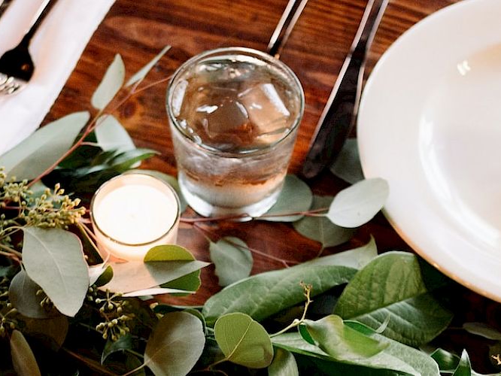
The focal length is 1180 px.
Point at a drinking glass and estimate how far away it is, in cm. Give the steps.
Location: (232, 129)
Opposite edges: (228, 213), (238, 47)
Span in pixels = √((238 - 228)² + (213 - 47)²) = 166 px
Actual span ≈ 10.7 cm
Depth = focal length · actual span / span in pixels = 1180 · 10.7 / 166 = 76.1 cm
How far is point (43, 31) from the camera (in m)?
0.830
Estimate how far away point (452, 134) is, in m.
0.801
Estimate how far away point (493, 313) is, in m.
0.743
